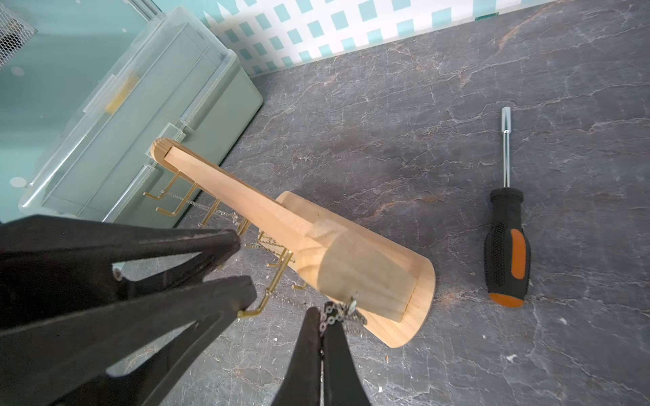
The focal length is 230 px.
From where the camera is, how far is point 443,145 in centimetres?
28.8

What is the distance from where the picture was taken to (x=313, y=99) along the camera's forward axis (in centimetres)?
45.6

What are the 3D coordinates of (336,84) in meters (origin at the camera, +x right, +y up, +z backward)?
(0.032, 0.202, -0.441)

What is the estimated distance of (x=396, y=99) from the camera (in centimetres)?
35.5

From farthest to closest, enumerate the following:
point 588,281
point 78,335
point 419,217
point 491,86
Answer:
point 491,86 → point 419,217 → point 588,281 → point 78,335

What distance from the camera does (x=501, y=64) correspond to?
296mm

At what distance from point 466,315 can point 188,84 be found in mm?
536

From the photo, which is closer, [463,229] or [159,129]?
[463,229]

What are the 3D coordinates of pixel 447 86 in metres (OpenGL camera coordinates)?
(0.181, 0.145, -0.321)

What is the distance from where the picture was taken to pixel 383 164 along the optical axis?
0.318 meters

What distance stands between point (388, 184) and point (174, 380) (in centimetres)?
27.1

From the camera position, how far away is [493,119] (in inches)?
10.70

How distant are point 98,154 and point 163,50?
0.661 feet

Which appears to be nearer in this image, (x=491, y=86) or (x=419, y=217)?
(x=419, y=217)

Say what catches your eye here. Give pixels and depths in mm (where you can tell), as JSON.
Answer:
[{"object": "jewelry display stand", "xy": [351, 267]}, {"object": "nut driver", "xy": [506, 225], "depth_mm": 202}, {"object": "necklace", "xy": [235, 217]}, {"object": "dark stone-look table", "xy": [422, 105], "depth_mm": 328}]

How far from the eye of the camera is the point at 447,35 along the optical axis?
0.360 metres

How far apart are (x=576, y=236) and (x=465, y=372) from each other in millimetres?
145

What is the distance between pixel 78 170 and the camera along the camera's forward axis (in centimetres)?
37.7
